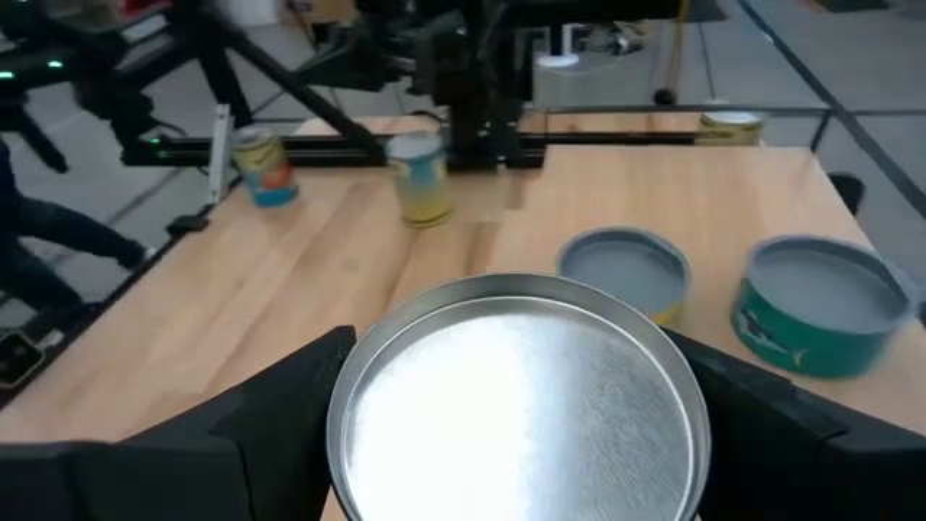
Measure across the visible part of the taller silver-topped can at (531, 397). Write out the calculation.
True span: about 6.7 cm
Endpoints: (332, 397), (702, 397)
Span in the image = 702 - 332 = 370 px
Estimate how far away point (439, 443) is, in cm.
9.0
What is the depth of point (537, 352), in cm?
10.2
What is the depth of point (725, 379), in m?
0.078
